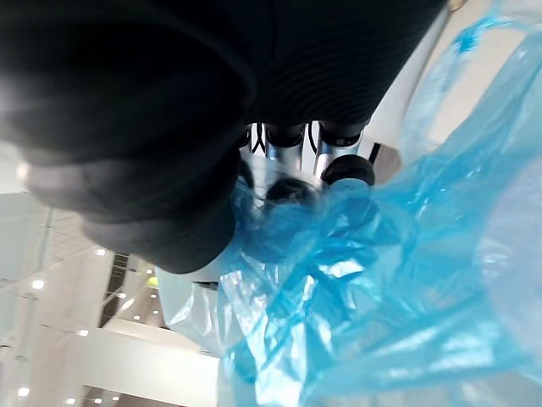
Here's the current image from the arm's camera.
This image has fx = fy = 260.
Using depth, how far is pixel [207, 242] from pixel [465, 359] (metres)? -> 0.111 m or so.
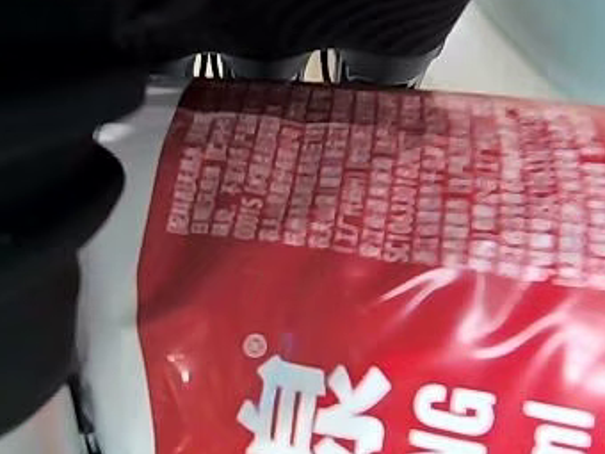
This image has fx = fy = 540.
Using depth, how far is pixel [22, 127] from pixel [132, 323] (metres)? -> 0.032 m or so.
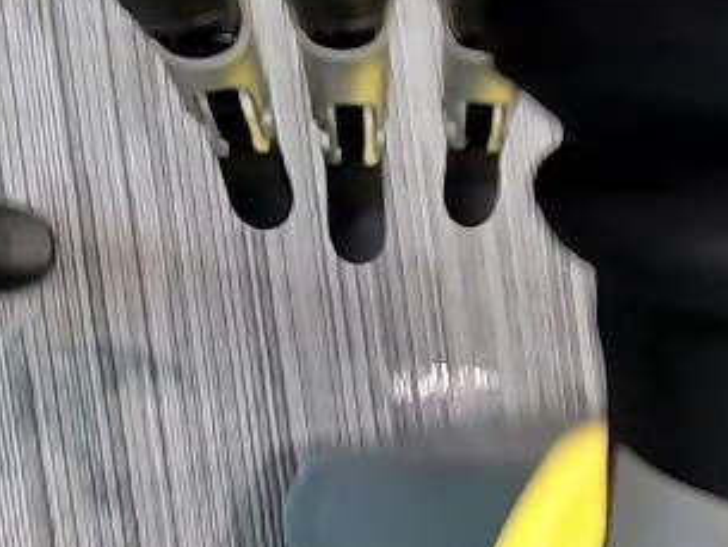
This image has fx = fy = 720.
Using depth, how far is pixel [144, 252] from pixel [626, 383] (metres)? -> 0.552 m or so.
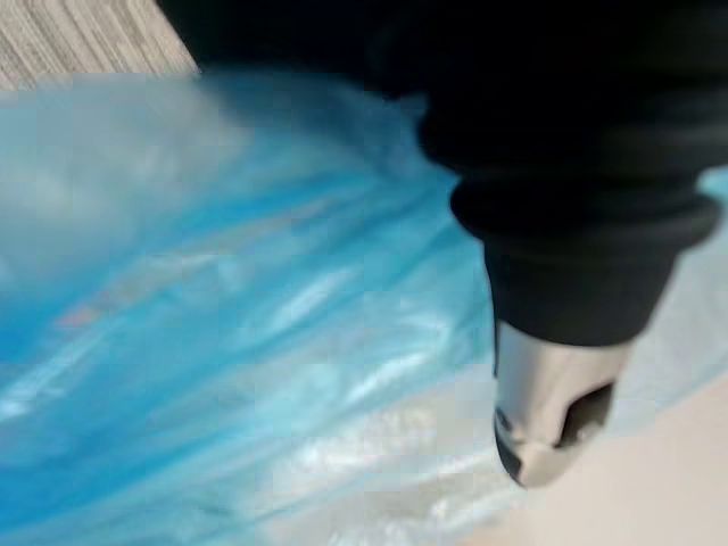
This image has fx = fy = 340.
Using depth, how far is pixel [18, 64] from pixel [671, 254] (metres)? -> 1.049 m or so.
